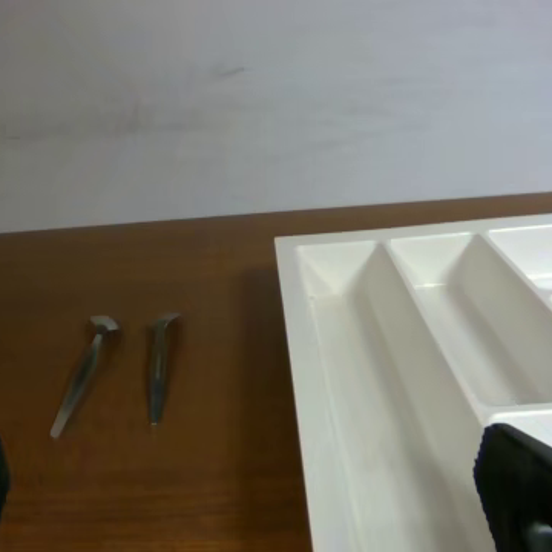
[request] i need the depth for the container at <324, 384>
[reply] 28 cm.
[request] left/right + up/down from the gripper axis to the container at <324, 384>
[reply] Move 4 cm to the right and 11 cm down.
